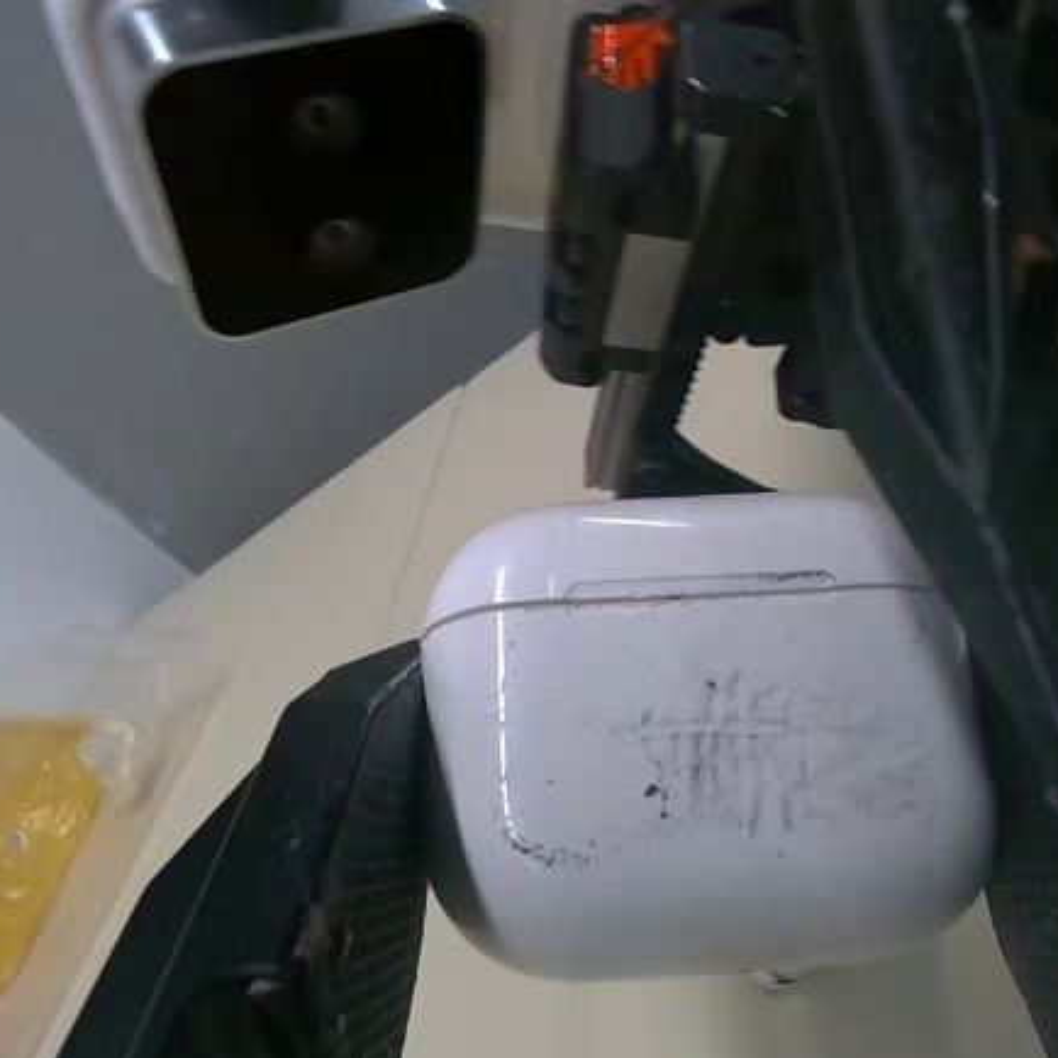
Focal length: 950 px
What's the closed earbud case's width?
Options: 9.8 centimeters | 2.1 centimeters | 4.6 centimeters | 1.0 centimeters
4.6 centimeters
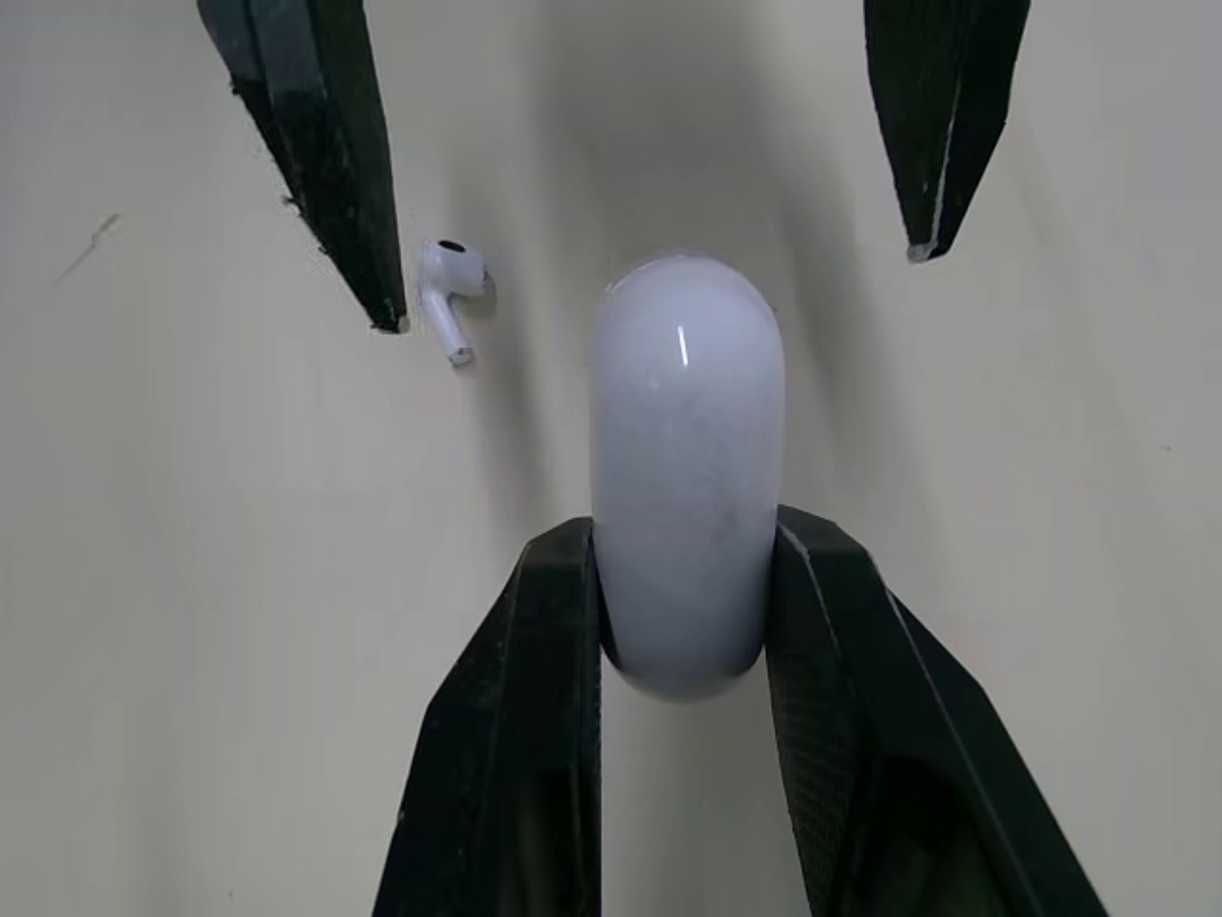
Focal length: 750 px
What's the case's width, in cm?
2.0 centimeters
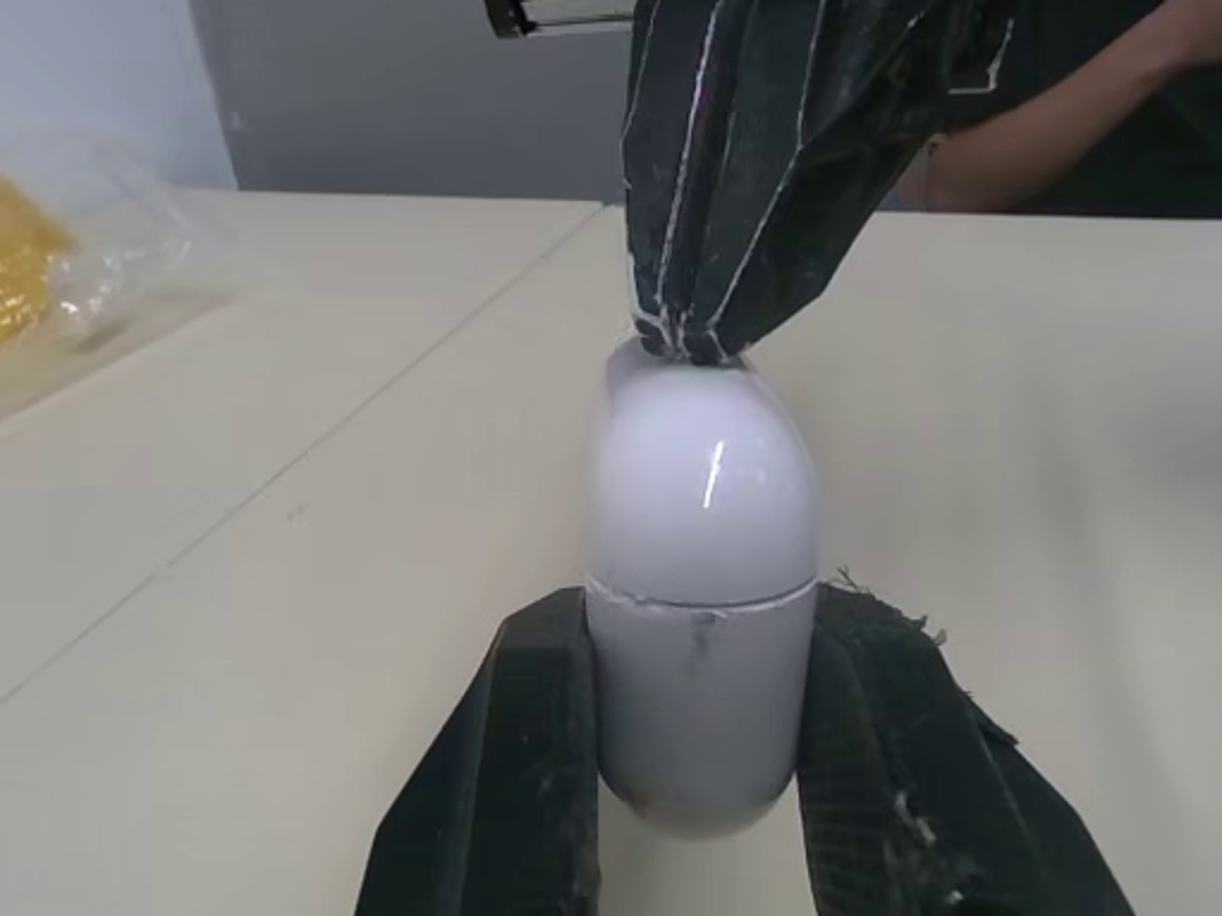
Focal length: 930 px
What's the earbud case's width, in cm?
2.0 centimeters
